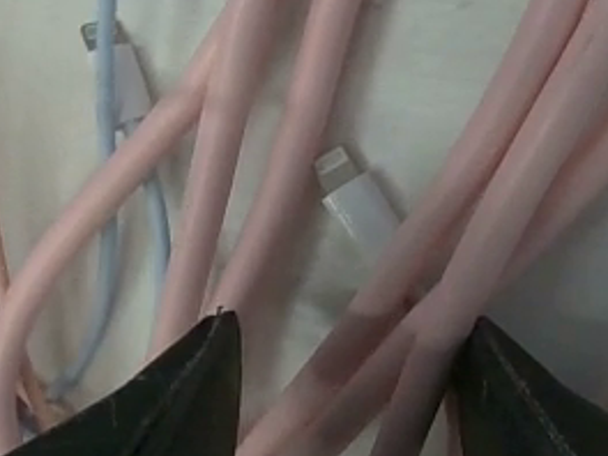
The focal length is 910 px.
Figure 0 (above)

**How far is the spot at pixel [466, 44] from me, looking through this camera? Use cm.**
13.9

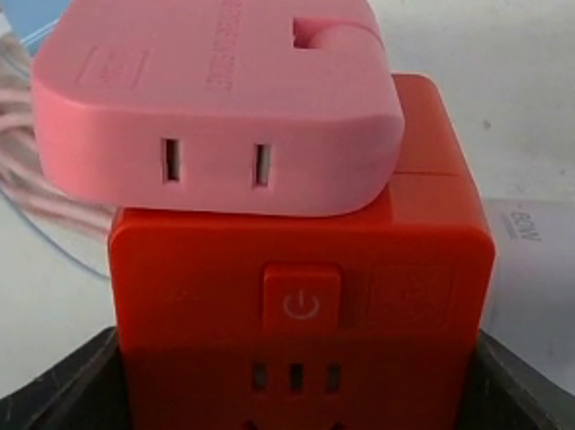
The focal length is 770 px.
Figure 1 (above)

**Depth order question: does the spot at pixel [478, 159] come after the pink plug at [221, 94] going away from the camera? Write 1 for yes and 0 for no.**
1

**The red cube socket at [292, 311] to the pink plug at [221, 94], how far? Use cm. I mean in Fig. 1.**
3.5

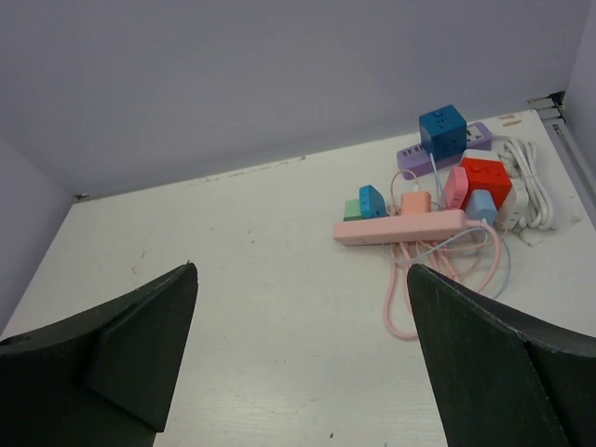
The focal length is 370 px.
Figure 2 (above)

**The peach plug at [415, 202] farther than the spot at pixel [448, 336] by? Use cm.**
42.9

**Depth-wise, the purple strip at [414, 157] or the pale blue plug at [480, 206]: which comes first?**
pale blue plug

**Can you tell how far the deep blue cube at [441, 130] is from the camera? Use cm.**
57.8

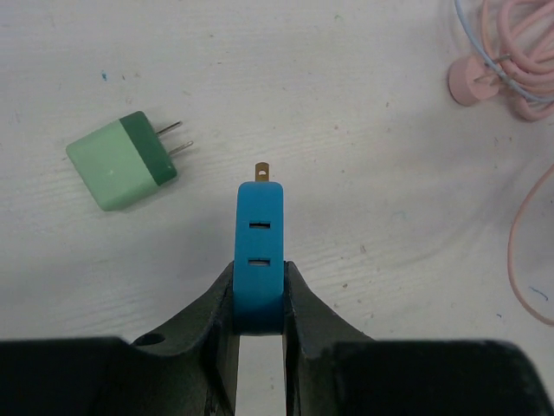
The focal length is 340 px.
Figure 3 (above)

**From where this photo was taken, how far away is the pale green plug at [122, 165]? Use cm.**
17.6

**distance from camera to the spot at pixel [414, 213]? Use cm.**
25.1

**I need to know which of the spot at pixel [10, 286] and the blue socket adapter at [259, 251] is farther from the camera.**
spot at pixel [10, 286]

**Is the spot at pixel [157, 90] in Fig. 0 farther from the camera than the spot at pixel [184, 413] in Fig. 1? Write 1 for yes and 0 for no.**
1

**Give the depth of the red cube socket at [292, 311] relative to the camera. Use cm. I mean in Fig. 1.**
12.0

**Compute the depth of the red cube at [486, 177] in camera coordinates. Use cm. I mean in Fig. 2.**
50.4

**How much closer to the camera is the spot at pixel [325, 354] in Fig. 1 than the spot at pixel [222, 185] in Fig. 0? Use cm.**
2.9

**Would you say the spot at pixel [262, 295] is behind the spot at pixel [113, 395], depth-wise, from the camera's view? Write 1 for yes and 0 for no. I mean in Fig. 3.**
1

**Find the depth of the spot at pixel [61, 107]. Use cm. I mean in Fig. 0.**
17.8

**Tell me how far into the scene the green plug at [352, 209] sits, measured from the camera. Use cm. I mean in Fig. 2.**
59.5

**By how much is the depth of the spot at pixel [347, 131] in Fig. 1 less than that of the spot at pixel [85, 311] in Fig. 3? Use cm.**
9.0

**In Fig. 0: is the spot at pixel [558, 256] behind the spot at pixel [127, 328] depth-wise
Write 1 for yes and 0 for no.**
0

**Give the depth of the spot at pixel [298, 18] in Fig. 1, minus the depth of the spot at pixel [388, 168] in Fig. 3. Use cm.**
-11.4

